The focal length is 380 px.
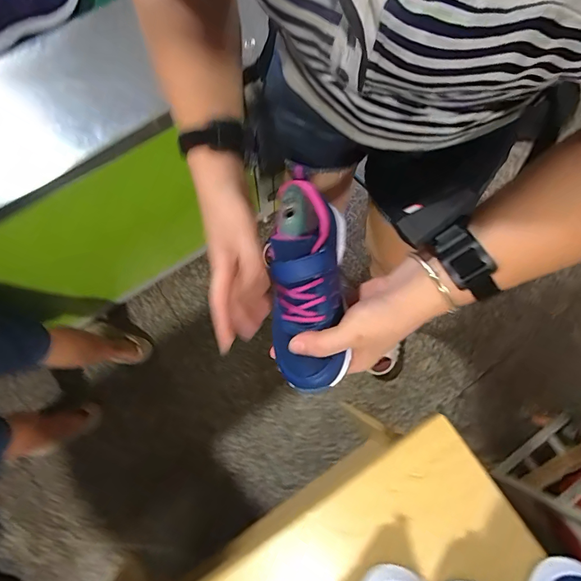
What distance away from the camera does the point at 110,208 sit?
0.905 m

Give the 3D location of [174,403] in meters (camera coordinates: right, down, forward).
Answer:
(-0.362, 0.348, 1.173)

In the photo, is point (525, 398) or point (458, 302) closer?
point (458, 302)

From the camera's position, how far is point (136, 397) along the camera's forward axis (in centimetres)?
113.3

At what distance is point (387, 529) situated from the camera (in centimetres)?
42.6

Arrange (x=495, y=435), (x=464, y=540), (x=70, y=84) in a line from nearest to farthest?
1. (x=464, y=540)
2. (x=70, y=84)
3. (x=495, y=435)

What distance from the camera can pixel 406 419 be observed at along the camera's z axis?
1173 millimetres

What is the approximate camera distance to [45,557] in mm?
1094

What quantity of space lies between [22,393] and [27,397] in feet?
0.075

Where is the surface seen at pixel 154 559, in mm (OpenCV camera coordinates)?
(-376, 738, 1053)

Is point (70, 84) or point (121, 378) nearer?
point (70, 84)

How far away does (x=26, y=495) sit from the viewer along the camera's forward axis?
1.155 meters

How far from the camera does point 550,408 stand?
114.1 cm

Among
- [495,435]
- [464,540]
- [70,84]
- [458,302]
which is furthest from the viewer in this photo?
[495,435]

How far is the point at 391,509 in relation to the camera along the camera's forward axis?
429 mm

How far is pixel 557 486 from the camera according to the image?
0.917 m

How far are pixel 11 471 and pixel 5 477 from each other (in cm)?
2.2

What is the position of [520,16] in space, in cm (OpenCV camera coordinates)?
(11.2, -13.4, 18.2)

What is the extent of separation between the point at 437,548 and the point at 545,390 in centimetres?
96.1

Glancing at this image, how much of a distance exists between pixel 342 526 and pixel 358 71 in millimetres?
442

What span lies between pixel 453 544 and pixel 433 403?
81.4 centimetres

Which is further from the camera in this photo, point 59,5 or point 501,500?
point 59,5

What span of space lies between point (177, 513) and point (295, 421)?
1.358 feet
